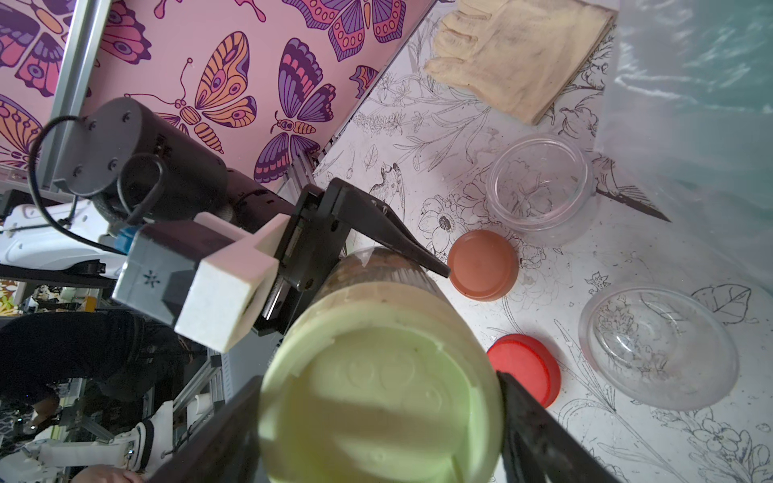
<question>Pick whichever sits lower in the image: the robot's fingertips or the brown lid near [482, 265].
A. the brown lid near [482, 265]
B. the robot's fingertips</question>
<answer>B</answer>
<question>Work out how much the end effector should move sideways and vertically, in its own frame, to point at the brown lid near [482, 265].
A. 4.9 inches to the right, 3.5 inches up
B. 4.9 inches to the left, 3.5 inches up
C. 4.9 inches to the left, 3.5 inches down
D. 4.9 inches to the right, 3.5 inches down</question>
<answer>D</answer>
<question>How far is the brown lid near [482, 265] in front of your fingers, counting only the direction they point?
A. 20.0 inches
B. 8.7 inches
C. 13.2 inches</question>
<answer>B</answer>
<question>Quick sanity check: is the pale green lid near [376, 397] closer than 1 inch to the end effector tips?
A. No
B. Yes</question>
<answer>B</answer>
